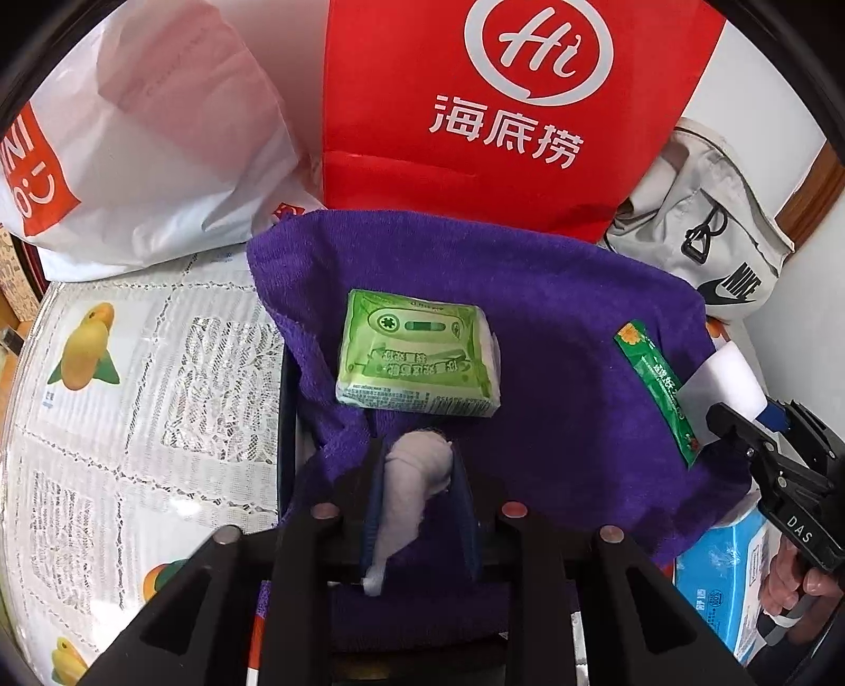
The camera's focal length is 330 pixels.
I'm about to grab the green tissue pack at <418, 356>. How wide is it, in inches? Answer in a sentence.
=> From the image, the width of the green tissue pack at <418, 356> is estimated at 2.0 inches.
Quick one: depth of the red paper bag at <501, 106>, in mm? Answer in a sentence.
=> From where the picture was taken, the red paper bag at <501, 106> is about 136 millimetres away.
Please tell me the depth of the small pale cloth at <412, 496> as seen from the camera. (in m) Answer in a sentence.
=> The small pale cloth at <412, 496> sits 0.098 metres from the camera.
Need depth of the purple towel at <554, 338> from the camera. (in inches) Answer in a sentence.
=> Seen from the camera, the purple towel at <554, 338> lies at a depth of 7.7 inches.
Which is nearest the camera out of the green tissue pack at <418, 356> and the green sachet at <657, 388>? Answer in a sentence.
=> Of the green tissue pack at <418, 356> and the green sachet at <657, 388>, the shallower in depth is the green tissue pack.
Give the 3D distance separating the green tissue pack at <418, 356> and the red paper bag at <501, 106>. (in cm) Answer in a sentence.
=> The direct distance between the green tissue pack at <418, 356> and the red paper bag at <501, 106> works out to 15.2 centimetres.
